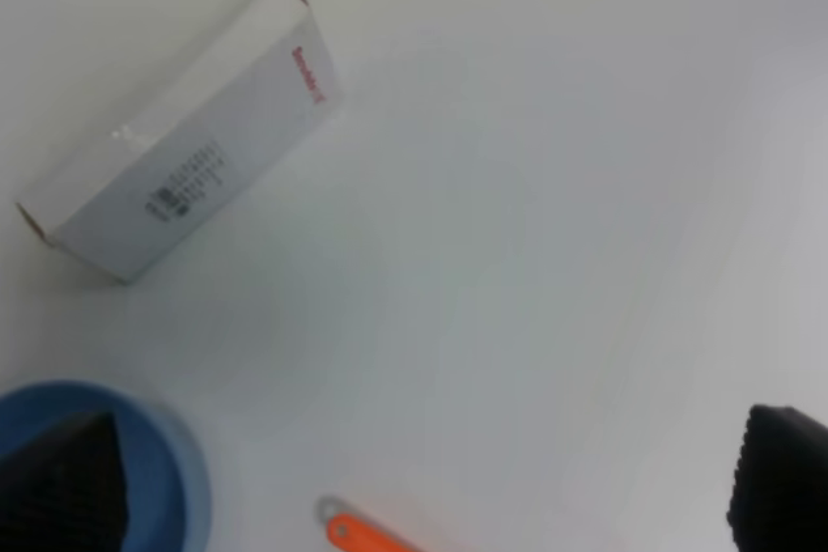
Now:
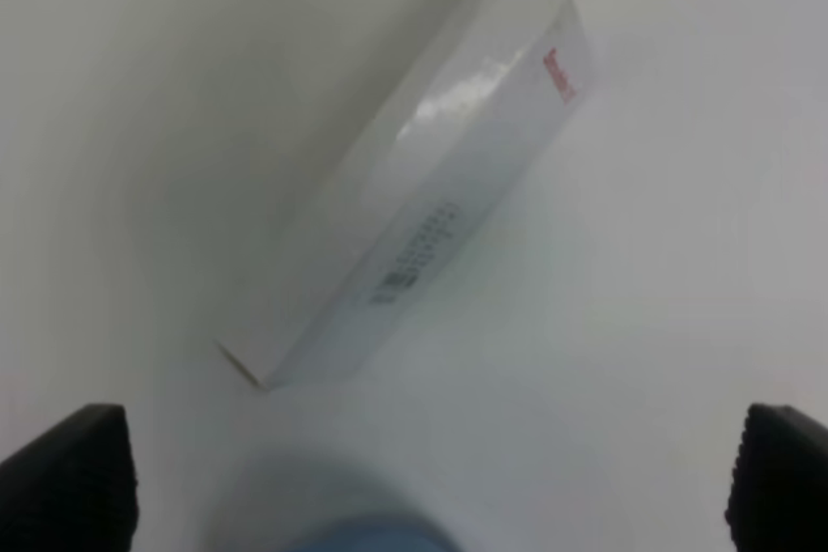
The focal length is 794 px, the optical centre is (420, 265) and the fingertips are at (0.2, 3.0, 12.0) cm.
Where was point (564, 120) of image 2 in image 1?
[315, 121]
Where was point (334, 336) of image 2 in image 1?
[115, 224]
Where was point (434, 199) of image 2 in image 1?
[204, 135]
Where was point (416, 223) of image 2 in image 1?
[188, 150]
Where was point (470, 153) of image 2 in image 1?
[233, 106]
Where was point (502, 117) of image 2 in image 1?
[259, 87]
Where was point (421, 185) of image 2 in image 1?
[195, 114]
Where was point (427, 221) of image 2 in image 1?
[198, 153]
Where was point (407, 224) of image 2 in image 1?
[179, 148]
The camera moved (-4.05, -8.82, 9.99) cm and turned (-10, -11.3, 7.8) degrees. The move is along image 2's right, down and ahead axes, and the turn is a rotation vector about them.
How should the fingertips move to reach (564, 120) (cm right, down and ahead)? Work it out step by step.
Same point in image 1: (315, 121)
Lens distortion: small
With the camera's turn undone = (315, 121) rotated by (10, 11.3, -7.8) degrees = (442, -21)
Shift in y = -21 - 120 = -141 px
Pixels from centre = -21 - 265 = -286 px
Depth = (focal length · move down - pixels from centre · move ahead) / shift = (794 · (-8.82) - (-286) · 9.99) / (-141) = (-7003.08 - (-2857.14)) / (-141) = -4145.94 / (-141) = 29.4 cm
Right of the camera = (x - centre x) · depth / focal length = (564 - 420) · 29.4 / 794 = 5.3 cm
Down from the camera = (y - centre y) · depth / focal length = (120 - 265) · 29.4 / 794 = -5.4 cm
From the fingertips = (right, down, depth) - fingertips = (5.3, -5.4, 29.4) - (0.2, 3.0, 12.0) = (5.1, -8.4, 17.4) cm
Between the fingers? no
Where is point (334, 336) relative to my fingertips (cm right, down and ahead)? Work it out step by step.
Same point in image 1: (115, 224)
Lens distortion: small
With the camera's turn undone = (115, 224) rotated by (10, 11.3, -7.8) degrees = (268, 119)
Shift in y = 119 - 336 = -217 px
Pixels from centre = 119 - 265 = -146 px
Depth = (focal length · move down - pixels from centre · move ahead) / shift = (794 · (-8.82) - (-146) · 9.99) / (-217) = (-7003.08 - (-1458.54)) / (-217) = -5544.54 / (-217) = 25.6 cm
Right of the camera = (x - centre x) · depth / focal length = (334 - 420) · 25.6 / 794 = -2.8 cm
Down from the camera = (y - centre y) · depth / focal length = (336 - 265) · 25.6 / 794 = 2.3 cm
From the fingertips = (right, down, depth) - fingertips = (-2.8, 2.3, 25.6) - (0.2, 3.0, 12.0) = (-3.0, -0.7, 13.6) cm
Between the fingers? no
